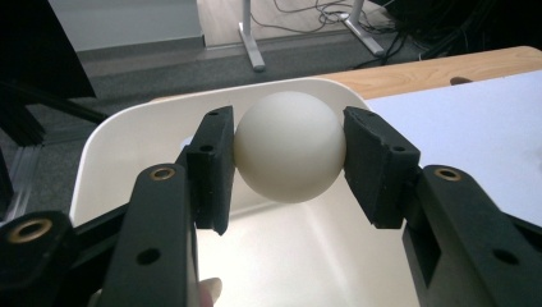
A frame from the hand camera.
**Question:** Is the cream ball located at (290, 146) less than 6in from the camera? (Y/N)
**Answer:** Y

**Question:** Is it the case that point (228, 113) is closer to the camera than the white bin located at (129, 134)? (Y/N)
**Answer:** Y

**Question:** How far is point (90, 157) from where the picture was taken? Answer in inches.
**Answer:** Approx. 6in

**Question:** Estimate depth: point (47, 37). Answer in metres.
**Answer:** Approx. 1.06m

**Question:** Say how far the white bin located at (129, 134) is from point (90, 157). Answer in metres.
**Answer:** Approx. 0.03m

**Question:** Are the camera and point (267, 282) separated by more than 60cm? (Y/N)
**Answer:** N

